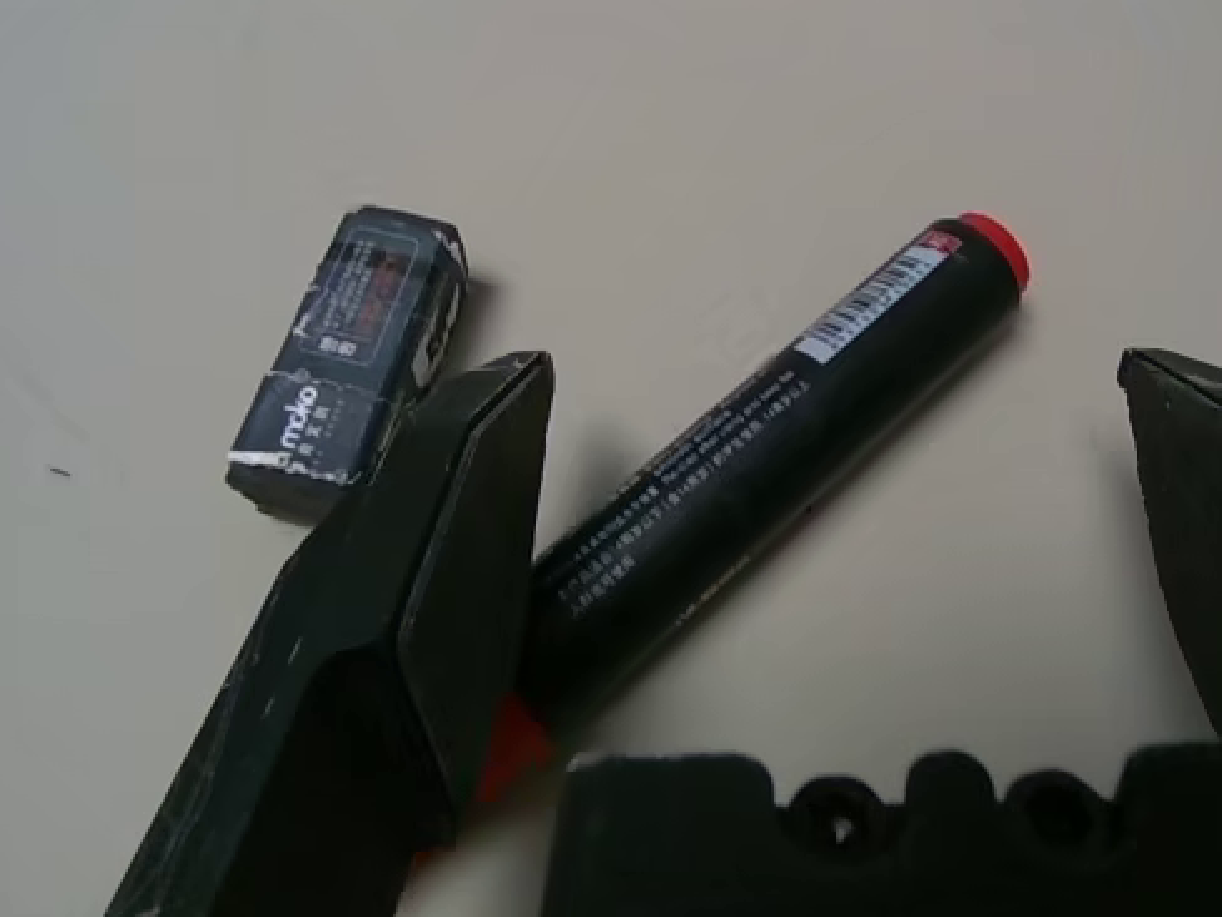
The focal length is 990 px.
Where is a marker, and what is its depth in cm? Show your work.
Pixel: (777, 432)
Edge pixels: (516, 687), (998, 223)
Size in the image = √((998 - 516)² + (687 - 223)²) = 669 px
True size ≈ 9.1 cm
Depth = focal length × true size / size in the image = 990 × 9.1 / 669 = 13.5 cm
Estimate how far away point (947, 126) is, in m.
0.171
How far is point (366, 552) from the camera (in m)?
0.080
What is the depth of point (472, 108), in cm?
16.3
